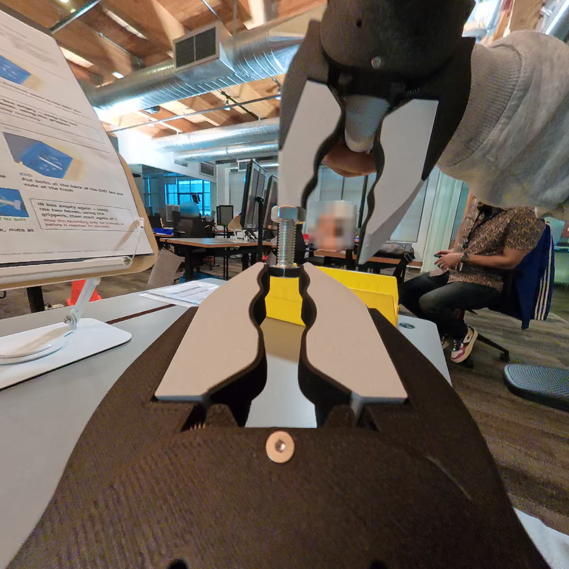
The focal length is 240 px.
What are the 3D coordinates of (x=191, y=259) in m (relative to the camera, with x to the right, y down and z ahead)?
(-1.020, -0.271, 2.614)

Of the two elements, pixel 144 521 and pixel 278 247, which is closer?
pixel 144 521

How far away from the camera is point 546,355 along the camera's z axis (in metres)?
2.062

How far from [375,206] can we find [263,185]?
50.61 inches

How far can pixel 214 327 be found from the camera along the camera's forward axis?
8.5cm

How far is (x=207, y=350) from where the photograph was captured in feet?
0.252

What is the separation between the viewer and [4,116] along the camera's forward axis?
0.989ft

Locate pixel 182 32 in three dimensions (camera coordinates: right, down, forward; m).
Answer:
(-1.341, -3.331, 3.155)

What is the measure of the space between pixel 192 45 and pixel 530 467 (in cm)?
422.8

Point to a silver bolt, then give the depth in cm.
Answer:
(286, 237), 13.3 cm

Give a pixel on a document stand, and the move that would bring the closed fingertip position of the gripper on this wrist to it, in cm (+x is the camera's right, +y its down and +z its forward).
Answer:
(61, 335), offset (-36.6, 9.4, 24.9)

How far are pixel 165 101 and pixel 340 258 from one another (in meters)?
3.663

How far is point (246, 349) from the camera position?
0.077m

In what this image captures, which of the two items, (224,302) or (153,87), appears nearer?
(224,302)

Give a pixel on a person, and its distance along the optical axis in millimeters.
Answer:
(480, 261), 1577 millimeters

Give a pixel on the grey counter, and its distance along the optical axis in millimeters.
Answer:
[37, 415], 246 millimeters

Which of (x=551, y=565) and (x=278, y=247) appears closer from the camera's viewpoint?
(x=278, y=247)

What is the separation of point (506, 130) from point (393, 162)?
158 mm

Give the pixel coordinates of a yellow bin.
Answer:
(363,289)

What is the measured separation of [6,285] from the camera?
26.3 centimetres

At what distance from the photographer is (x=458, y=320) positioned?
70.88 inches

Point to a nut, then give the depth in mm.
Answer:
[284, 272], 130 mm

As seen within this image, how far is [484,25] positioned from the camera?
2.141 metres
